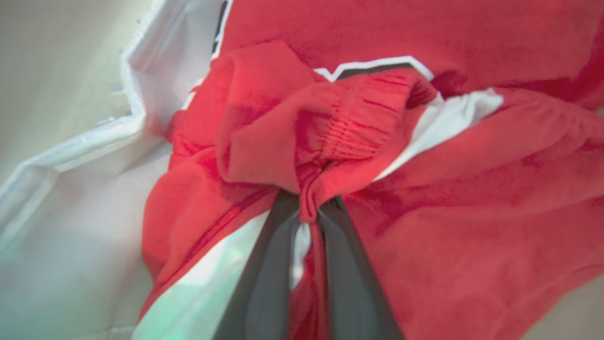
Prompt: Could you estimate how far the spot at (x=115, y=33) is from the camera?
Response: 0.185 meters

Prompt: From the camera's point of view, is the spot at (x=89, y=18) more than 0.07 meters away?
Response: yes

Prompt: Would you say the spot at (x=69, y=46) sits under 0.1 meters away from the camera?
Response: no

